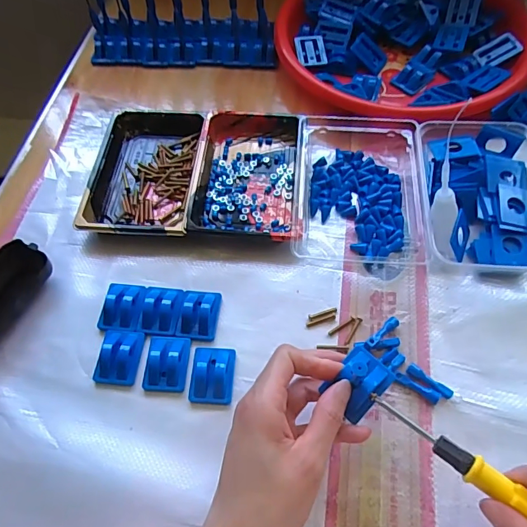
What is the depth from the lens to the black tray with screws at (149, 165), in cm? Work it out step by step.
Edges: (74, 226), (208, 118)
True size across the line of sight ~ 18.1 cm
Size in pixels = sqrt((208 - 74)**2 + (226 - 118)**2) = 172 px
Focal length ~ 440 px
Distance = focal length * true size / size in pixels = 440 * 18.1 / 172 = 46.3 cm
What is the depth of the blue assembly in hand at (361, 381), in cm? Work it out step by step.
Edges: (389, 368), (345, 418)
True size across the line of sight ~ 4.5 cm
Size in pixels = sqrt((389 - 345)**2 + (418 - 368)**2) = 67 px
Distance = focal length * true size / size in pixels = 440 * 4.5 / 67 = 29.6 cm
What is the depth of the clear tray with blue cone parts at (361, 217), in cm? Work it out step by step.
Edges: (357, 117), (357, 262)
True size across the line of sight ~ 14.2 cm
Size in pixels = 262 - 117 = 145 px
Distance = focal length * true size / size in pixels = 440 * 14.2 / 145 = 43.1 cm
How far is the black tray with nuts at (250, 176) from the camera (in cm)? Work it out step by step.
Edges: (241, 113), (241, 234)
True size across the line of sight ~ 12.3 cm
Size in pixels = 234 - 113 = 121 px
Distance = focal length * true size / size in pixels = 440 * 12.3 / 121 = 44.7 cm
